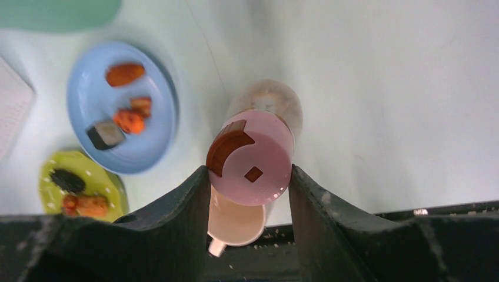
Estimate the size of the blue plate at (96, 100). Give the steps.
Real size ≈ 19.5 cm
Opposite edges: (80, 58), (161, 158)
Size in the image = √((161 - 80)² + (158 - 58)²) = 129 px
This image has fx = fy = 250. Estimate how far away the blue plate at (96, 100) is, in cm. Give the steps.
Depth = focal length × real size / size in the image = 250 × 19.5 / 129 = 37.8 cm
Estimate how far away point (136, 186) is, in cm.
43.0
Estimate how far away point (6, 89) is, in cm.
39.4
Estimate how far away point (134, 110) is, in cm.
37.3
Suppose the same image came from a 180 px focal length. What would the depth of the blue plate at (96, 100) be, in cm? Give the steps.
Depth = focal length × real size / size in the image = 180 × 19.5 / 129 = 27.2 cm
